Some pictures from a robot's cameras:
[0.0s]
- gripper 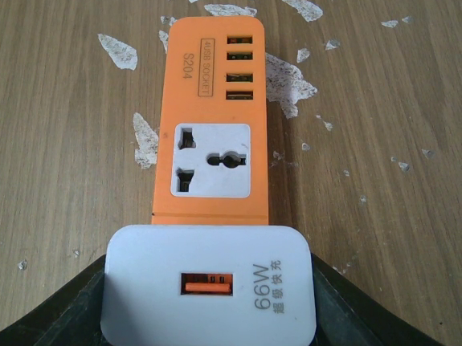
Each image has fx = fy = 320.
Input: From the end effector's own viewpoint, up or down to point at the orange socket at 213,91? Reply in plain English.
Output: It's up.
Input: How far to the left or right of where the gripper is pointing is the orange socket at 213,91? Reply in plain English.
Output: It's 0.3 centimetres to the right.
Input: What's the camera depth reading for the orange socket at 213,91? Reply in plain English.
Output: The depth is 14.7 centimetres.
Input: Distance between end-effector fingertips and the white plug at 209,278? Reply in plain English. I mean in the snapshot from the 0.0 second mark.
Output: I estimate 2.1 centimetres.
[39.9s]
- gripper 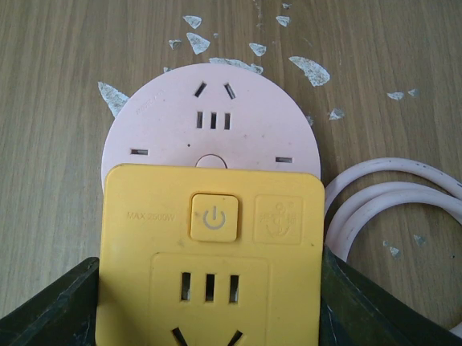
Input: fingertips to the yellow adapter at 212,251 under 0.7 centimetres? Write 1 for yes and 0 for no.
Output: 0
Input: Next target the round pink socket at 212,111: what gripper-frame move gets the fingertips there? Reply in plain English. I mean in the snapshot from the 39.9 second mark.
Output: It needs 0.2 centimetres to the right, 2.9 centimetres up and 7.3 centimetres forward.
